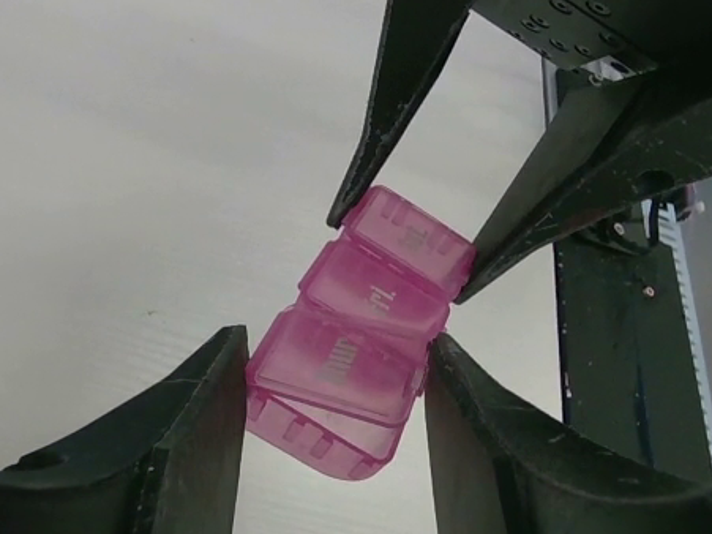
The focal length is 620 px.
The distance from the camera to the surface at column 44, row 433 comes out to 28.3 cm.
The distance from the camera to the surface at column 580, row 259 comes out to 47.8 cm.
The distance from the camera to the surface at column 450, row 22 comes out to 13.1 cm.
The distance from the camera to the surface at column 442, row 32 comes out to 13.4 cm.
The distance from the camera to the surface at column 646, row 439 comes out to 42.3 cm.
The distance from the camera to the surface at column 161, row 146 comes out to 38.1 cm.
